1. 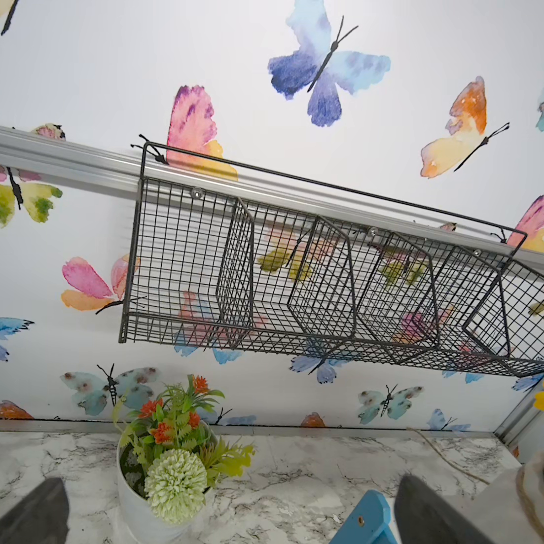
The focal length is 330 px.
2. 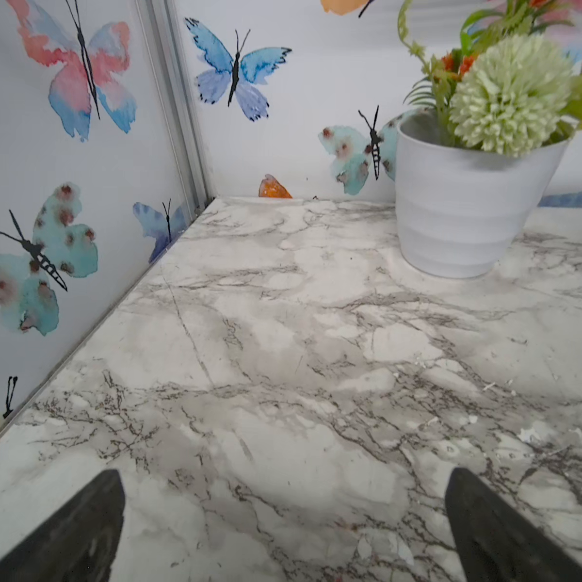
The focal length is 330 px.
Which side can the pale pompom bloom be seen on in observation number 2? Right
